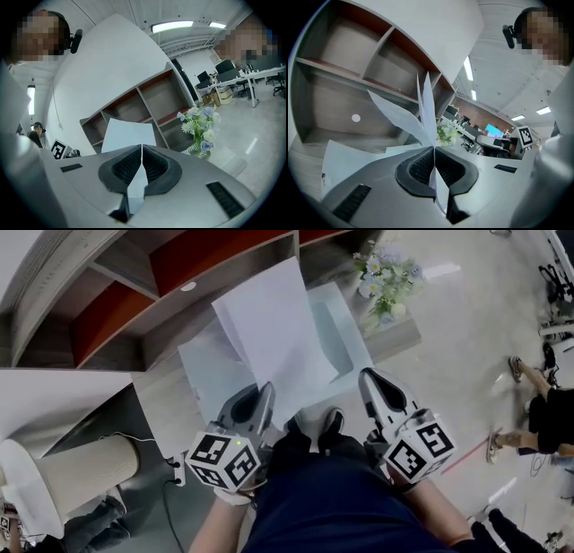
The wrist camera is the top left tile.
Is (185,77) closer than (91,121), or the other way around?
(91,121)

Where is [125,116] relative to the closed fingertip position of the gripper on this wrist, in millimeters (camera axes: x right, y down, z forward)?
(-145, -23, 464)

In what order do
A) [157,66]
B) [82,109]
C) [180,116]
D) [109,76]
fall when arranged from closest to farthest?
[180,116], [157,66], [109,76], [82,109]

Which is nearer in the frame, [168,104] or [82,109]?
[168,104]

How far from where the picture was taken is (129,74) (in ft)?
1.713

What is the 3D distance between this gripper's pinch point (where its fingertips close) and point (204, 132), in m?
0.223

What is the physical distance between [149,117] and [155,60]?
0.479m

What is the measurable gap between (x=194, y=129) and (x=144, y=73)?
0.519m

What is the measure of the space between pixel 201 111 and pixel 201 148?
14.4 centimetres

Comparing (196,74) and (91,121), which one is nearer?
(91,121)

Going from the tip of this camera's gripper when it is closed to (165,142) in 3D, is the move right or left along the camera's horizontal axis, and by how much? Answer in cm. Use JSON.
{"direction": "right", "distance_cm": 15.0}

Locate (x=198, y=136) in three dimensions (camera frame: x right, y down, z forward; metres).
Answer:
(0.200, 0.087, 0.198)

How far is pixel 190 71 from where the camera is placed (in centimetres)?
272.1

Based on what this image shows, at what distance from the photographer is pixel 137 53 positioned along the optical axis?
0.490 meters

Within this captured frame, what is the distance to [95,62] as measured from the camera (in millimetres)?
546

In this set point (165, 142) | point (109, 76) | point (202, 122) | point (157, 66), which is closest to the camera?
point (202, 122)

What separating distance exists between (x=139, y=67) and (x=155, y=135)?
589 mm

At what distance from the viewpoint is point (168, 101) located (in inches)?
20.04

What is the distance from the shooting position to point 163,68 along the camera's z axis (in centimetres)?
48.4

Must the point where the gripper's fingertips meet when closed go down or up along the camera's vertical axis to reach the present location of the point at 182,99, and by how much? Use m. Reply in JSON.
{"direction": "up", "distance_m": 0.153}

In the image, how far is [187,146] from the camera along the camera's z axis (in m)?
0.442

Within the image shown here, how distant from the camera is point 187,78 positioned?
2855 millimetres

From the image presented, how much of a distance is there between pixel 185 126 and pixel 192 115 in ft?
0.191

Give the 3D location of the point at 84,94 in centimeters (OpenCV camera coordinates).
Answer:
(-65.0, -20.1, 60.2)

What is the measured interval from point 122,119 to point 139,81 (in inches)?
14.25

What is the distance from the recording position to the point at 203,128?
0.622ft

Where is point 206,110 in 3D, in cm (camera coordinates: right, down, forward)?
(25.5, -0.8, 21.6)
